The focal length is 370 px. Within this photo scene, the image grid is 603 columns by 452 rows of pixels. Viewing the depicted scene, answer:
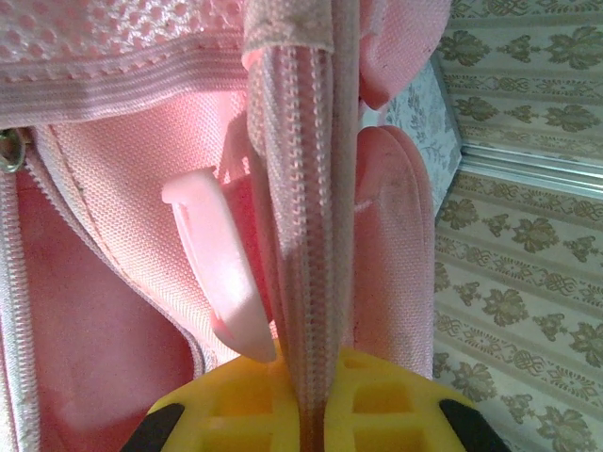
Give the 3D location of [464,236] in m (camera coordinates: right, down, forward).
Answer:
(0.312, 0.020, 0.712)

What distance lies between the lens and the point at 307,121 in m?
0.062

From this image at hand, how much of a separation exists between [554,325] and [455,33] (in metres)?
0.478

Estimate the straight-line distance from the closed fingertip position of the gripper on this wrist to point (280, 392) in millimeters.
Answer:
28

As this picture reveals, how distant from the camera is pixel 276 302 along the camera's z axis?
0.071 m

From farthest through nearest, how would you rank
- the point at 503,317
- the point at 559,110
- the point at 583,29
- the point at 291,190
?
the point at 503,317
the point at 559,110
the point at 583,29
the point at 291,190

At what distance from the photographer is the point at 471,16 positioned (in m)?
0.445

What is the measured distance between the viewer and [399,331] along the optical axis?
4.00 inches

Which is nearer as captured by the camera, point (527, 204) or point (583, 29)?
point (583, 29)

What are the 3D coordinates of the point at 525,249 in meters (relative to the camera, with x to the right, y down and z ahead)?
(0.395, 0.040, 0.652)

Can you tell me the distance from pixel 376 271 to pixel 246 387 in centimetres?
4.6

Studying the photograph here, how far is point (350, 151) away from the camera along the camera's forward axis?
6.9 centimetres

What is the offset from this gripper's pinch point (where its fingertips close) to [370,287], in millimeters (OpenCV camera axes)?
(16, -18, 7)

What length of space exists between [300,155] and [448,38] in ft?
1.749

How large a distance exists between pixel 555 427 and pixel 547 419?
0.012 meters

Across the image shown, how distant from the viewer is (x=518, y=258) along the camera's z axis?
0.651 m

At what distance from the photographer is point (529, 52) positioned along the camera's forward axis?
0.456 m

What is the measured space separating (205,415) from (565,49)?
0.551 metres

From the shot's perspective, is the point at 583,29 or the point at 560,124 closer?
the point at 583,29

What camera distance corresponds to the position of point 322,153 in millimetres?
64

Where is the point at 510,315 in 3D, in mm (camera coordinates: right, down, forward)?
(353, 154, 626)

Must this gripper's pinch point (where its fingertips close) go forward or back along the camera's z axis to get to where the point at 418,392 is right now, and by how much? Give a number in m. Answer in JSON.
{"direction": "back", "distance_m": 0.028}

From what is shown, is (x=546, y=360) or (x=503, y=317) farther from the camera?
(x=503, y=317)

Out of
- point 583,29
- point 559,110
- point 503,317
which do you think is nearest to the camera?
point 583,29

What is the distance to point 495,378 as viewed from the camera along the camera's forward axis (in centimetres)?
60.5

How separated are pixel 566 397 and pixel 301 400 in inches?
26.22

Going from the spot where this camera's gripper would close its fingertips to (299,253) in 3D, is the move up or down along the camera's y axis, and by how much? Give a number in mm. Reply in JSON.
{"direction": "up", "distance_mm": 30}
